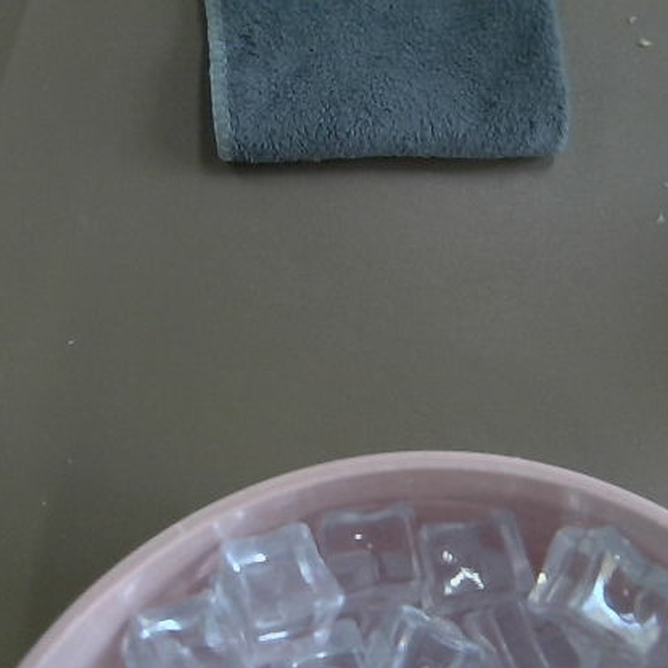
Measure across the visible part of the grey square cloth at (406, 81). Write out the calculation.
True size ≈ 12.0 cm
Endpoints: (211, 81), (564, 81)
Size in pixels = 564 - 211 = 353 px
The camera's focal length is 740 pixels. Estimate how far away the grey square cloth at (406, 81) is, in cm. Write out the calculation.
Depth = focal length * true size / size in pixels = 740 * 12.0 / 353 = 25.2 cm
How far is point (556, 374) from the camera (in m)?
0.256
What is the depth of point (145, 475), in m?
0.247
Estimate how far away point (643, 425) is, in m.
0.254
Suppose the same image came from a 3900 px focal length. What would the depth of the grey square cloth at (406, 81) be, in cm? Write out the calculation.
Depth = focal length * true size / size in pixels = 3900 * 12.0 / 353 = 132.6 cm
